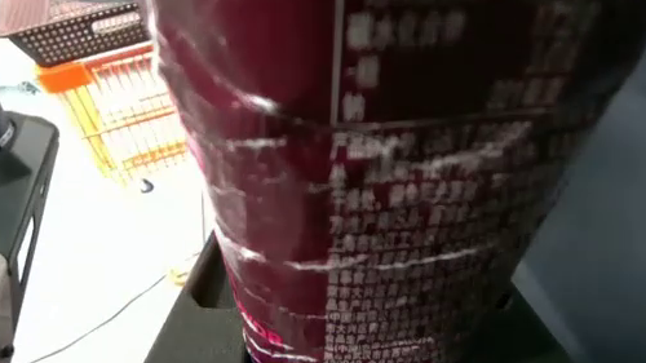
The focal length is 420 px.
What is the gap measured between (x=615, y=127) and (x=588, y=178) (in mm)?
63

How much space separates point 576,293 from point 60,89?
2.590 feet

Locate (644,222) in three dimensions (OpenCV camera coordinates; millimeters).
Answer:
(180, 23, 243)

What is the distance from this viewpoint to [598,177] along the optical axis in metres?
0.27

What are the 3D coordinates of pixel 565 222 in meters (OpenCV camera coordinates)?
(0.139, 0.024, 0.247)

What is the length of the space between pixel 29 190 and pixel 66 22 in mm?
344

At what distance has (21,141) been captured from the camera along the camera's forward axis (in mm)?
461

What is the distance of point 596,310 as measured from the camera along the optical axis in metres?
0.21

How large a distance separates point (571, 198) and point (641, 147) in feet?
0.24

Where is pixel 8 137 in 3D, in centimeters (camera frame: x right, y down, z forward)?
(-35.0, -4.9, 45.4)

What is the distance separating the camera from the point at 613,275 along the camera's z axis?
0.22 metres

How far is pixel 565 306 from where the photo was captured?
21.5cm

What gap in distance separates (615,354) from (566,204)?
9.0 centimetres

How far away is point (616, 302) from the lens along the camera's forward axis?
21.3 cm

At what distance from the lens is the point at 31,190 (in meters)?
0.43

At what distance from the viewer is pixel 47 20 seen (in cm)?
63.8

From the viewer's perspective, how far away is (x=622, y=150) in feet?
0.94
